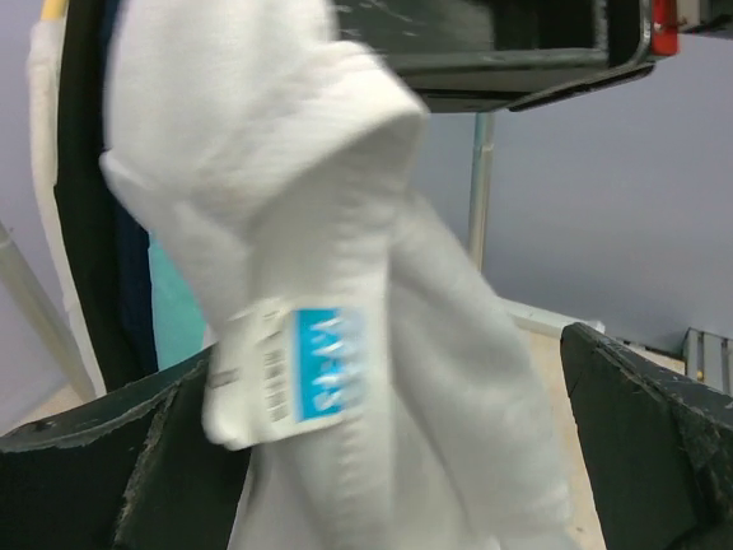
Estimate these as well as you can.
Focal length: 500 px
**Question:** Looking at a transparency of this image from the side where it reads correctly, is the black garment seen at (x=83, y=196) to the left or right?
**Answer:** Left

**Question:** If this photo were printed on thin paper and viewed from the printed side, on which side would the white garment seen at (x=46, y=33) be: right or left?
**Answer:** Left

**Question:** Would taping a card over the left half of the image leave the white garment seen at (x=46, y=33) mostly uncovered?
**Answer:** No

